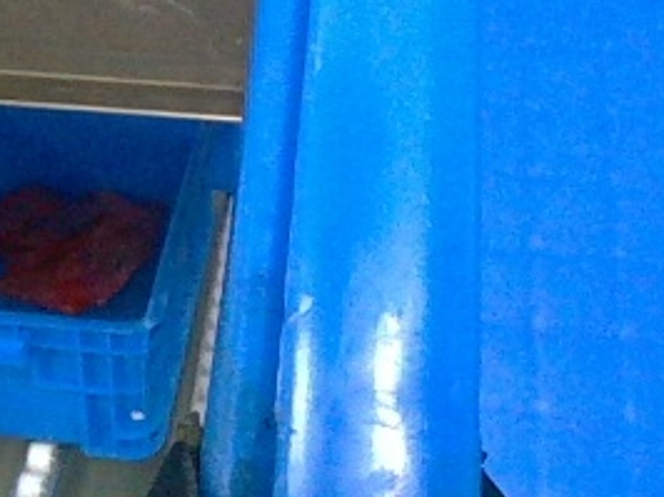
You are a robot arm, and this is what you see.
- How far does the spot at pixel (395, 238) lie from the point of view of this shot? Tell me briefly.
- About 8.3 centimeters from the camera.
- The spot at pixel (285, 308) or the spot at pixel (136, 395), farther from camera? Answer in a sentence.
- I think the spot at pixel (136, 395).
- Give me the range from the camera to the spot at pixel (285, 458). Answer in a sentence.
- It's roughly 7.4 centimeters from the lens.
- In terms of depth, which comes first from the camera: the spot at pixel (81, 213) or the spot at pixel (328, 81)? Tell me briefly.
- The spot at pixel (328, 81), I think.
